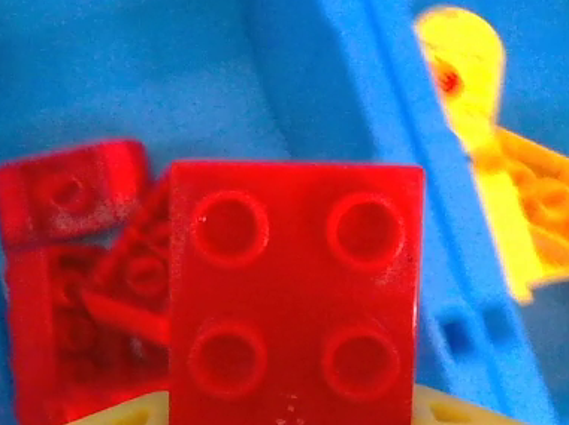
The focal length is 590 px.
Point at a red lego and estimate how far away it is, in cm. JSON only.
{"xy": [294, 257], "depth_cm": 6.6}
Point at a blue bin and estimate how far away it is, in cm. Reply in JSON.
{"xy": [0, 3], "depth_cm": 22.2}
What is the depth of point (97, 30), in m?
0.251
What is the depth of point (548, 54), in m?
0.269
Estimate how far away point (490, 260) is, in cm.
14.1
